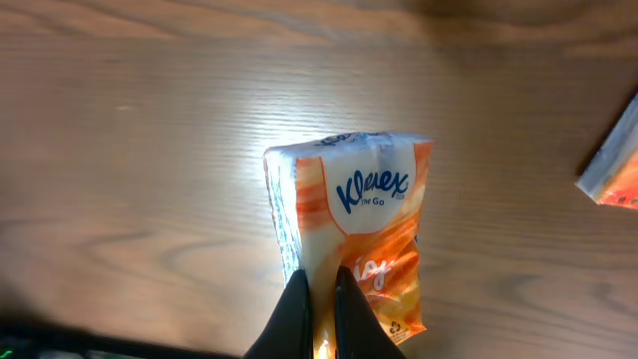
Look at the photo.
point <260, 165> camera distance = 26.1 cm.
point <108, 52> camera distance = 23.2 cm.
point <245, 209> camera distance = 28.7 cm.
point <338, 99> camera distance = 22.5 cm.
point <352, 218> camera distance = 8.9 cm.
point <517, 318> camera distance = 30.6 cm.
